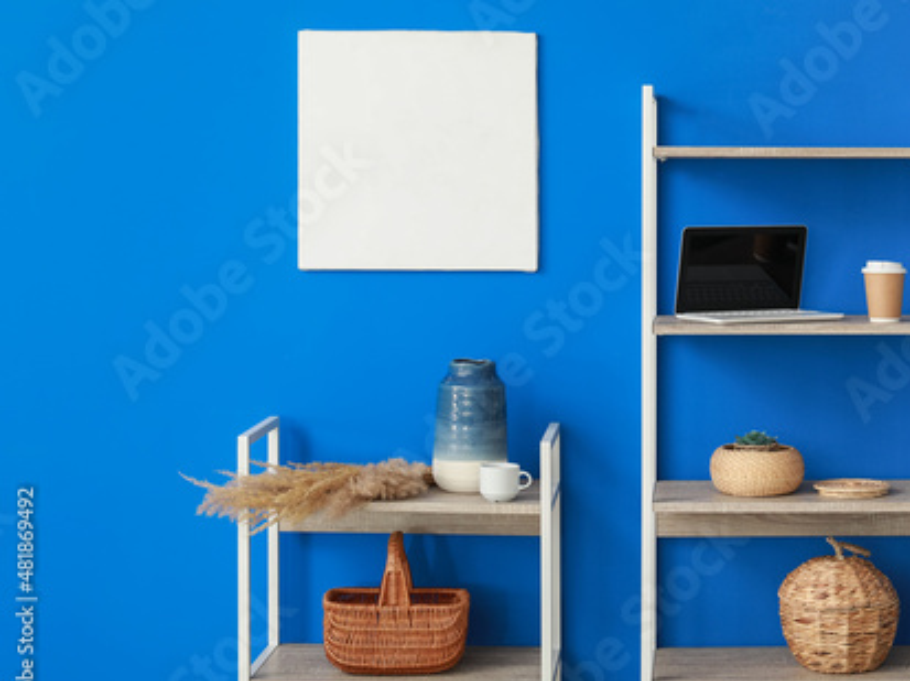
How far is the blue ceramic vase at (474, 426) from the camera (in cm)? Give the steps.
Edges: (470, 359), (469, 493)
Physical span: about 26.8 cm
Span in the image = sqrt((470 - 469)^2 + (493 - 359)^2) = 134 px
Focal length: about 1310 px
Depth = focal length * physical span / span in the image = 1310 * 26.8 / 134 = 262.0 cm
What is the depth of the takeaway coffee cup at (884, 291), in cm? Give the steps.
Edges: (883, 260), (883, 322)
Physical span: about 12.2 cm
Span in the image = 322 - 260 = 62 px
Depth = focal length * physical span / span in the image = 1310 * 12.2 / 62 = 257.8 cm
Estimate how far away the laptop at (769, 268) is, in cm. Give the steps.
Edges: (677, 316), (842, 314)
Physical span: about 33.3 cm
Span in the image = sqrt((842 - 677)^2 + (316 - 314)^2) = 165 px
Depth = focal length * physical span / span in the image = 1310 * 33.3 / 165 = 264.4 cm
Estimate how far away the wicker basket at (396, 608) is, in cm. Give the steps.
Edges: (322, 603), (470, 603)
Physical span: about 29.0 cm
Span in the image = 470 - 322 = 148 px
Depth = focal length * physical span / span in the image = 1310 * 29.0 / 148 = 256.7 cm
